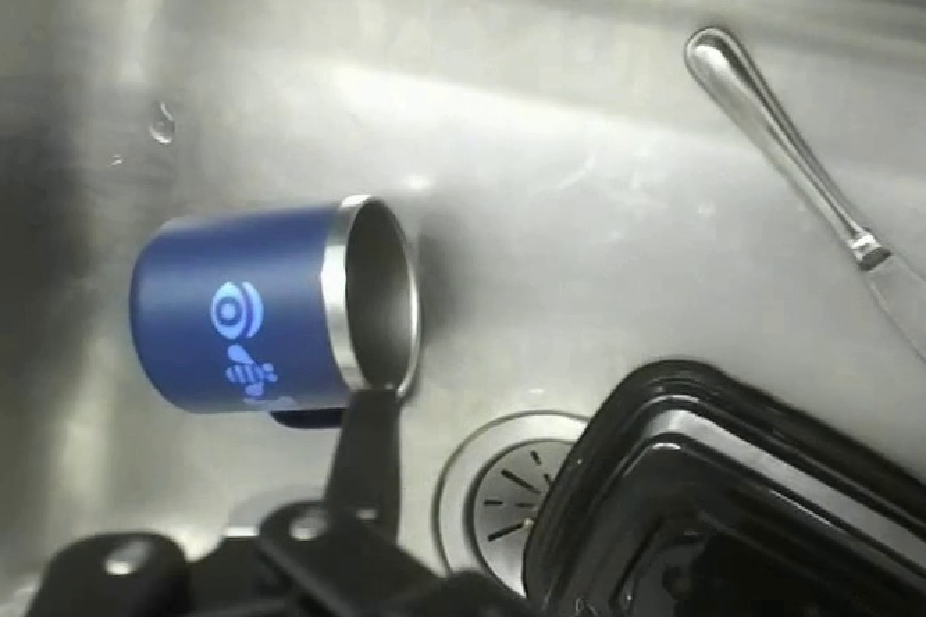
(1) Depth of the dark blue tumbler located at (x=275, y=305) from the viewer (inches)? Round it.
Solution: 17 in or so.
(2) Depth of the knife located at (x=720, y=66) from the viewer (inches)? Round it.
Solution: 17 in or so.
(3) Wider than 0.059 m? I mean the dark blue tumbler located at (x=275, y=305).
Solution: yes
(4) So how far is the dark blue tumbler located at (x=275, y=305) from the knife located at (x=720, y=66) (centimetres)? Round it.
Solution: About 21 cm, straight-line.
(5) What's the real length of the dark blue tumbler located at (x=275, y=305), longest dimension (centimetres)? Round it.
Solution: Around 13 cm long.
